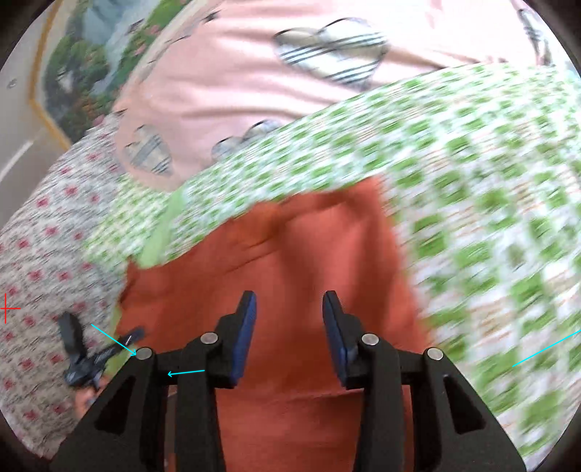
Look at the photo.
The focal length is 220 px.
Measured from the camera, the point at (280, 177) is 378 mm away.
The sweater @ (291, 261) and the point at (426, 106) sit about 312 mm from each other.
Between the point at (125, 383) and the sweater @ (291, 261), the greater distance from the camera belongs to the sweater @ (291, 261).
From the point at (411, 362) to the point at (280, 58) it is 490 mm.
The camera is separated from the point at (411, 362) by 71 mm.
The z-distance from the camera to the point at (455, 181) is 191 mm.
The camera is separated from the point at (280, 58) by 334 mm.
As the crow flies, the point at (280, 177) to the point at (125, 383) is 366 mm.
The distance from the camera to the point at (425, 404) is 49 mm.
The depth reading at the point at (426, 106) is 250 mm.
